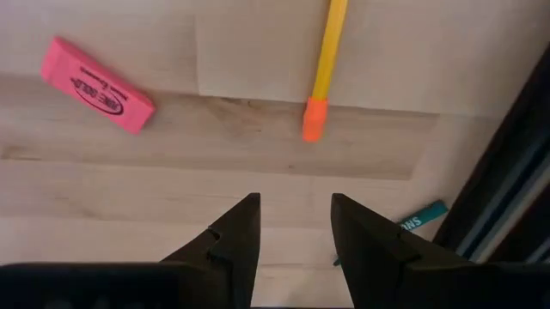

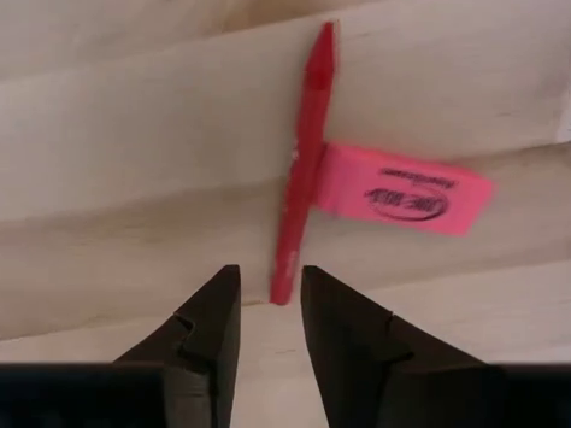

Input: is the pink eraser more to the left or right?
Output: right
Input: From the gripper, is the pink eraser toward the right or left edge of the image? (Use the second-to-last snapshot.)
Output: left
